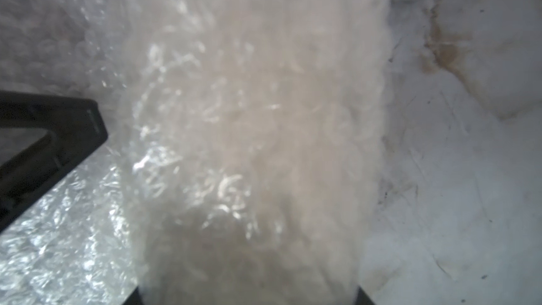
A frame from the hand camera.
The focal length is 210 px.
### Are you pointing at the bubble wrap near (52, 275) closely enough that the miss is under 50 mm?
no

